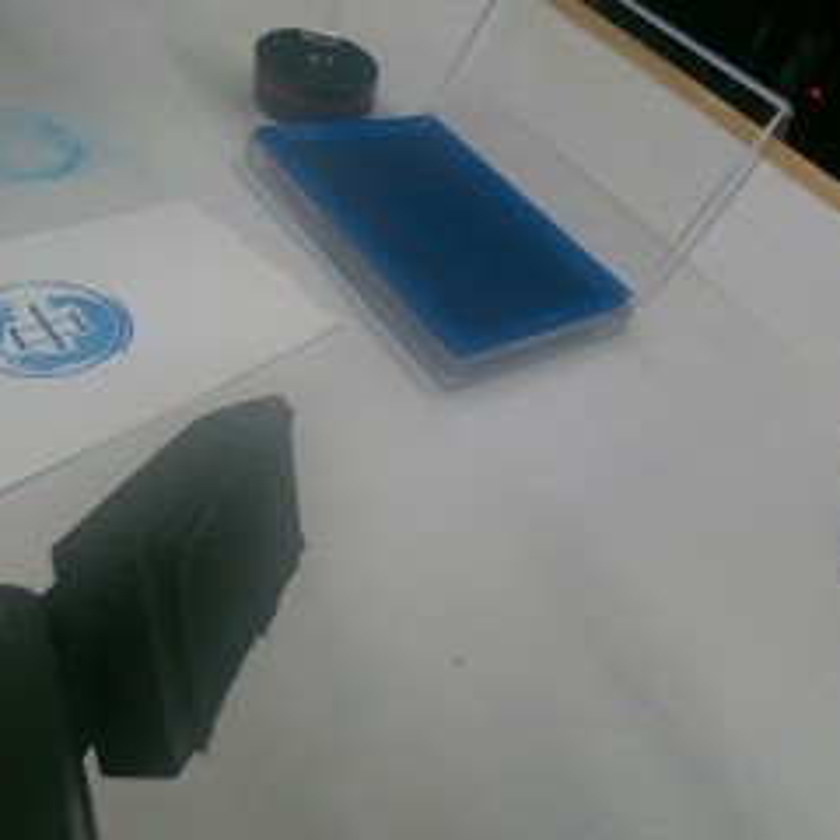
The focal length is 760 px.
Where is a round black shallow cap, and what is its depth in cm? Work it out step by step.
Location: (316, 68)
Endpoints: (257, 75), (376, 75)
Size in the image = 376 - 257 = 119 px
Actual size ≈ 4.9 cm
Distance = focal length · actual size / size in the image = 760 · 4.9 / 119 = 31.3 cm
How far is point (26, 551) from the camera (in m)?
0.17
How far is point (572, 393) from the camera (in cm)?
25.8
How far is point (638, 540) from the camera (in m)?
0.22
